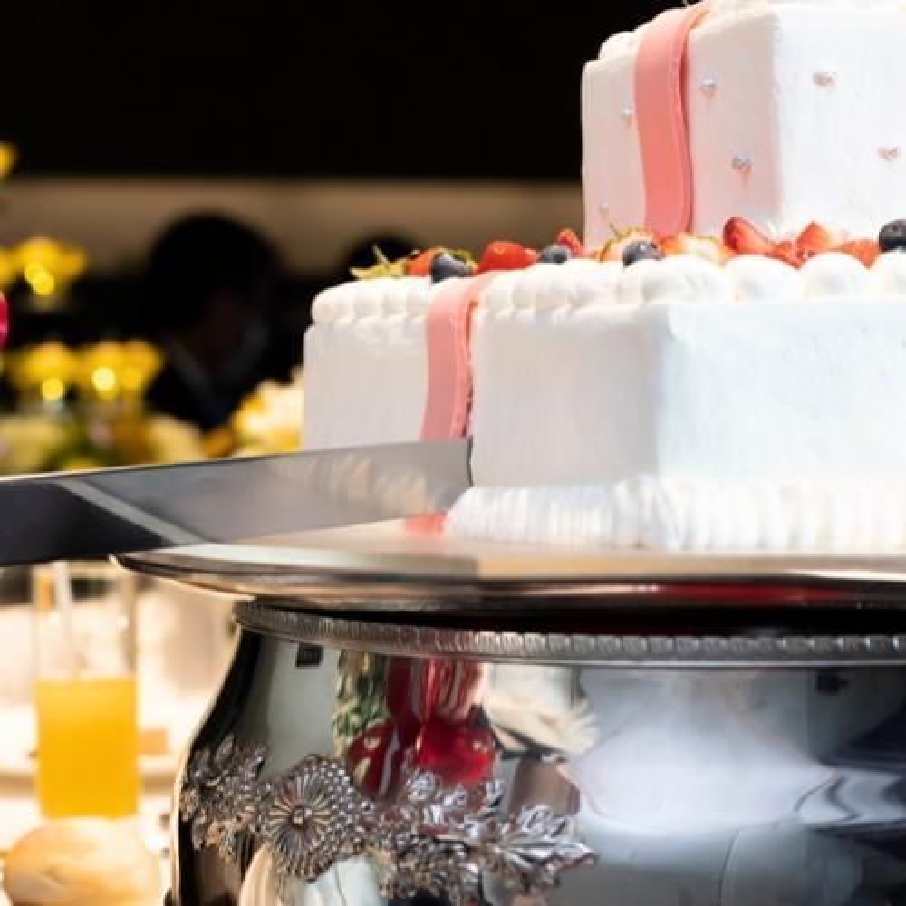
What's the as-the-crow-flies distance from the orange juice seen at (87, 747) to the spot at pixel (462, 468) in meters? 0.43 m
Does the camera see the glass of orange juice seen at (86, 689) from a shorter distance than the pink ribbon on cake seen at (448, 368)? no
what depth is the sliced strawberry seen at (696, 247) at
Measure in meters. 1.35 m
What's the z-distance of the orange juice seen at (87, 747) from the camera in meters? 1.71 m
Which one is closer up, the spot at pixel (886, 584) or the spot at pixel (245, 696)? the spot at pixel (886, 584)
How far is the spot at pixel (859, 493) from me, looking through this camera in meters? 1.27 m
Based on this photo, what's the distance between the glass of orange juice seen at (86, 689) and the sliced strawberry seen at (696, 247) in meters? 0.55 m
